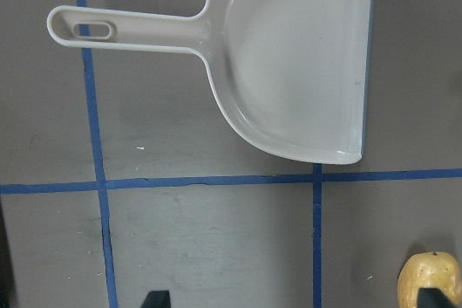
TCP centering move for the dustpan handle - left: 0.140 m / up: 0.135 m
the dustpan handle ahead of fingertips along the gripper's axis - 0.218 m
